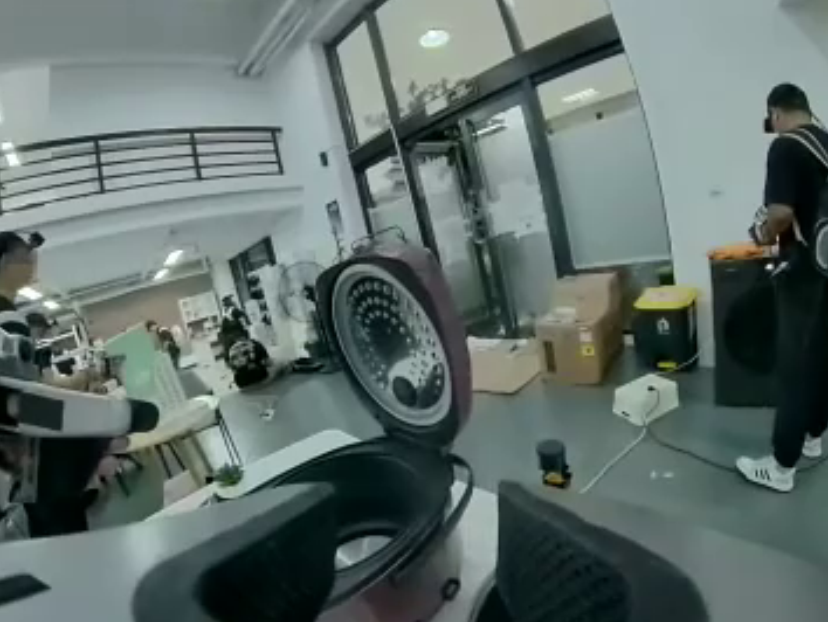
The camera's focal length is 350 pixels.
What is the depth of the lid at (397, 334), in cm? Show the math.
True span ~ 25.6 cm
Edges: (362, 255), (446, 446)
Span in the image = sqrt((446 - 362)**2 + (446 - 255)**2) = 209 px
Distance = focal length * true span / span in the image = 350 * 25.6 / 209 = 42.9 cm
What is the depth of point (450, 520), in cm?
35.5
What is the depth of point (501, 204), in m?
3.366
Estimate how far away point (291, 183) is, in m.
4.700
